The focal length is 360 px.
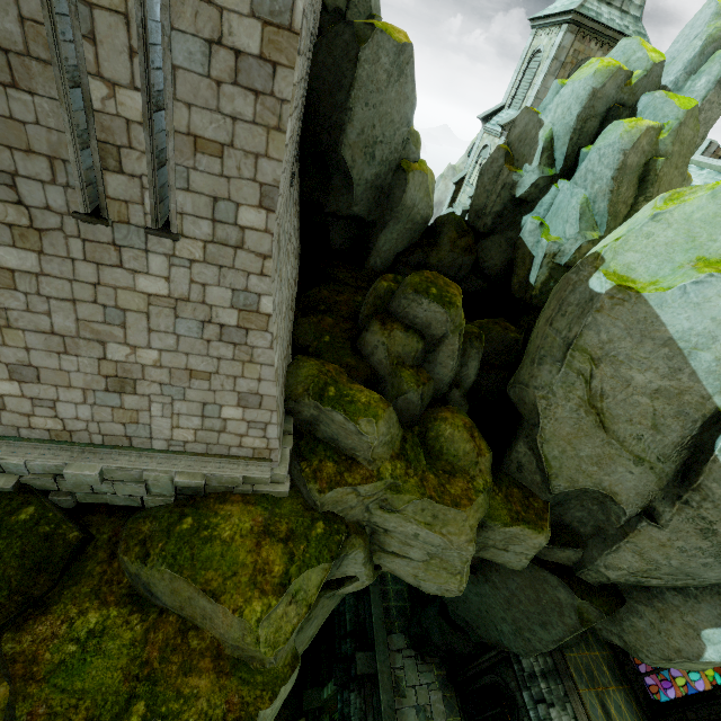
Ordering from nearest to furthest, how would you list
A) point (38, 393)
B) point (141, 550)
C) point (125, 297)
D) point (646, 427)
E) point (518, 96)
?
point (125, 297) < point (38, 393) < point (141, 550) < point (646, 427) < point (518, 96)

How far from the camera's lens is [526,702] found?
1439cm

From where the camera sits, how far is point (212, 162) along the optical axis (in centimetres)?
510

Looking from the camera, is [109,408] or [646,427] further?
[646,427]

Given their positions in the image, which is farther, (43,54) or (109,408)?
(109,408)

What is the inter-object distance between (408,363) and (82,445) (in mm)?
8093

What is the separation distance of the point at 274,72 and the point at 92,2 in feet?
6.57

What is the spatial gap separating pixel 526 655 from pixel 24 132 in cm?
1794

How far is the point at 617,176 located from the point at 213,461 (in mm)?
15881

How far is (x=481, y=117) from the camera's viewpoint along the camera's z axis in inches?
1096

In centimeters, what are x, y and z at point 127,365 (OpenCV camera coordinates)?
(-428, 9, 663)

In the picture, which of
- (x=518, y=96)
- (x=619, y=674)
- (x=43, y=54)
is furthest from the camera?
(x=518, y=96)

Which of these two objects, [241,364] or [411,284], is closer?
[241,364]

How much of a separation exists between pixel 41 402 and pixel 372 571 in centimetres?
832

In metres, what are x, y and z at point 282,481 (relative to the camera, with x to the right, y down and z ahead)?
(-1.84, 2.84, 8.45)

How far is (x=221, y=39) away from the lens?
4.30 metres

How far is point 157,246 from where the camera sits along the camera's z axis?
5.71 meters

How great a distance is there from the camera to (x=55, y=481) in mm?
7340

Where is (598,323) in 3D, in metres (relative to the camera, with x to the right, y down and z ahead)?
(5.81, -0.89, 8.80)

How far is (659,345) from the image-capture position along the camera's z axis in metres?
8.23

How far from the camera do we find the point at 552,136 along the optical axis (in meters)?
14.3

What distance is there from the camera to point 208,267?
19.6 feet

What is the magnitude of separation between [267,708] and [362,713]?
53.9 ft
